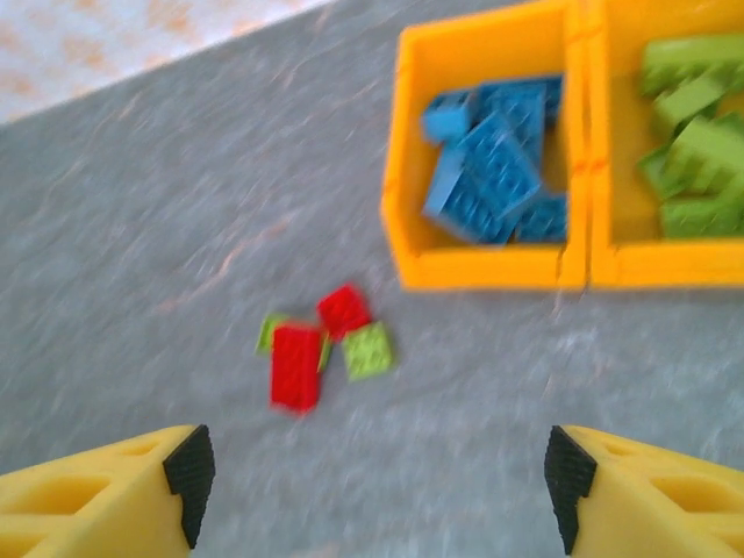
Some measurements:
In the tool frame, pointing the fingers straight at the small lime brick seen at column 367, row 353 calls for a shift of 1 centimeter left and 12 centimeters down.
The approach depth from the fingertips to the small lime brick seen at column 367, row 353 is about 21 centimeters.
